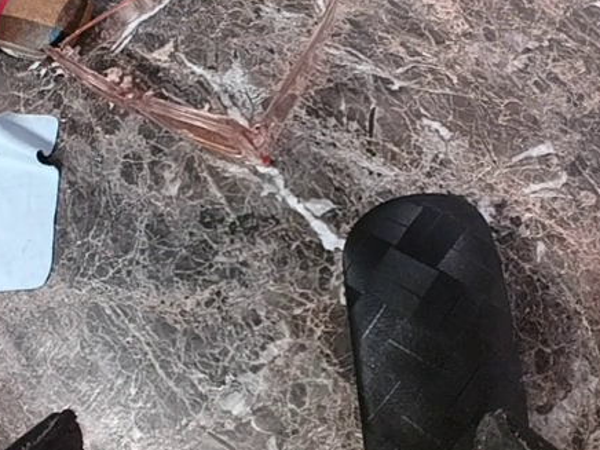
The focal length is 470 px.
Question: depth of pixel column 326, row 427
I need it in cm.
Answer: 18.7cm

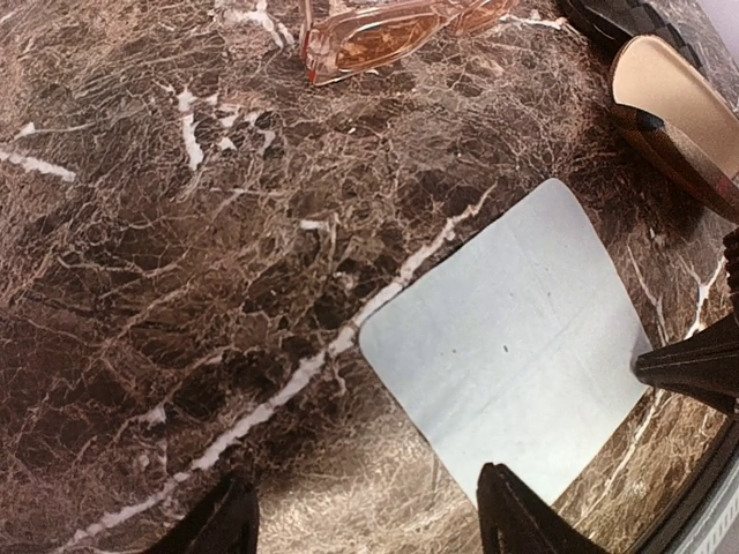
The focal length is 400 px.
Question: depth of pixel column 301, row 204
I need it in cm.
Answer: 15.2cm

